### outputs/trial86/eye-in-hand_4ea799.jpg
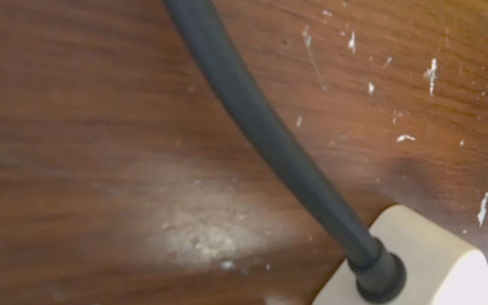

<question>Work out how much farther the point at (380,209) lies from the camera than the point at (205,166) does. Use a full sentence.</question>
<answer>The additional distance from the camera to the point at (380,209), beyond the point at (205,166), is 2.8 cm.</answer>
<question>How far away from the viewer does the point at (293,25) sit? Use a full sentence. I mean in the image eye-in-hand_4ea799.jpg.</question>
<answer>The scene depth at the point at (293,25) is 8.5 cm.</answer>
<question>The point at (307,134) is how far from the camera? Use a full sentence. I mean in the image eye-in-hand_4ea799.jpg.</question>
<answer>The distance from the camera to the point at (307,134) is 9.5 cm.</answer>
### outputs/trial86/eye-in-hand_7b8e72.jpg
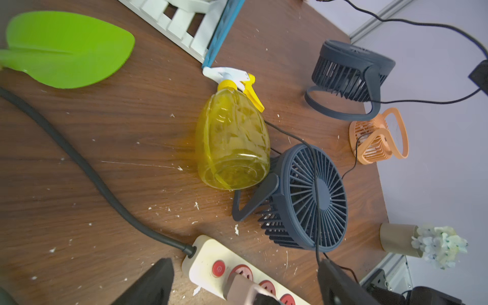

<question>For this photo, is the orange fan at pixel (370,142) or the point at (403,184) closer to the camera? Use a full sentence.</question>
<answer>Looking at the orange fan at pixel (370,142) and the point at (403,184), the camera sits closer to the orange fan at pixel (370,142).</answer>
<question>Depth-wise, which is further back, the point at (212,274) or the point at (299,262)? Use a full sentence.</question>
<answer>As for the point at (212,274) and the point at (299,262), the farther away is the point at (299,262).</answer>
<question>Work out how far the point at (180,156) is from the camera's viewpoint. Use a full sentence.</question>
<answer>Relative to the camera, the point at (180,156) sits at a depth of 22.4 cm.</answer>
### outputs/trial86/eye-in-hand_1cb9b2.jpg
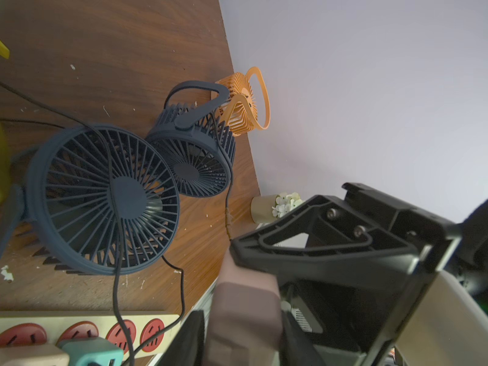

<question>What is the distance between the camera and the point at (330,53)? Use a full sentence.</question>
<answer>The point at (330,53) has a depth from the camera of 55.0 cm.</answer>
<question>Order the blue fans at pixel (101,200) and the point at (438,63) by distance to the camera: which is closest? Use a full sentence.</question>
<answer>Of the two, the blue fans at pixel (101,200) and the point at (438,63), the one nearest the camera is the blue fans at pixel (101,200).</answer>
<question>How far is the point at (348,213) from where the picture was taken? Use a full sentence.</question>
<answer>In this image, the depth of the point at (348,213) is roughly 11.9 cm.</answer>
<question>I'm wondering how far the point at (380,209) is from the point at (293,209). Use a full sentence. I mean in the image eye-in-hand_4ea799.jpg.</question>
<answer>The straight-line distance between the point at (293,209) and the point at (380,209) is 3.3 cm.</answer>
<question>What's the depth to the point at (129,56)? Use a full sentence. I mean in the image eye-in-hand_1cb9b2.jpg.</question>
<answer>Looking through the camera, the point at (129,56) is about 32.1 cm away.</answer>
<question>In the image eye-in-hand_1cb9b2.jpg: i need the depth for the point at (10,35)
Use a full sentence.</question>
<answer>Relative to the camera, the point at (10,35) sits at a depth of 20.7 cm.</answer>
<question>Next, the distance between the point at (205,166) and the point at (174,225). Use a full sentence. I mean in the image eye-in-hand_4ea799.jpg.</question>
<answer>The direct distance between the point at (205,166) and the point at (174,225) works out to 1.2 cm.</answer>
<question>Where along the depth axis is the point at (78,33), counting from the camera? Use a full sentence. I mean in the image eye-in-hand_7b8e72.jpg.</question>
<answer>The point at (78,33) appears at a camera distance of 18.0 cm.</answer>
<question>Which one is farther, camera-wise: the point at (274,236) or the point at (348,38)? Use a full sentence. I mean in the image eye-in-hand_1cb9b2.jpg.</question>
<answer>From the camera's viewpoint, the farther of the point at (274,236) and the point at (348,38) is the point at (348,38).</answer>
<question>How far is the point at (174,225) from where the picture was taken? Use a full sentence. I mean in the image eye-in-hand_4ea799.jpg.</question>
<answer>The point at (174,225) is at a depth of 8.7 cm.</answer>
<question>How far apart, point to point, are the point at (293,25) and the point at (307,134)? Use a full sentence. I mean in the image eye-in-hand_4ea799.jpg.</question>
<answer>The 3D distance between the point at (293,25) and the point at (307,134) comes to 2.5 cm.</answer>
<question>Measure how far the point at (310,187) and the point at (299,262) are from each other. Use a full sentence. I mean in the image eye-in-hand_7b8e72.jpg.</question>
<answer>The distance of the point at (310,187) from the point at (299,262) is about 16.7 cm.</answer>
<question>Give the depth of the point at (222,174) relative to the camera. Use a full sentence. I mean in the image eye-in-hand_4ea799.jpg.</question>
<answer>The point at (222,174) appears at a camera distance of 8.9 cm.</answer>
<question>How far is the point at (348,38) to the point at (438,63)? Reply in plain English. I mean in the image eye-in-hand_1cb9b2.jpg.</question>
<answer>Straight-line distance, the point at (348,38) to the point at (438,63): 19.6 cm.</answer>
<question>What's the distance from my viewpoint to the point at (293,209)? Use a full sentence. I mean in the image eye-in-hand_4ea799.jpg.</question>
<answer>Looking through the camera, the point at (293,209) is about 10.0 cm away.</answer>
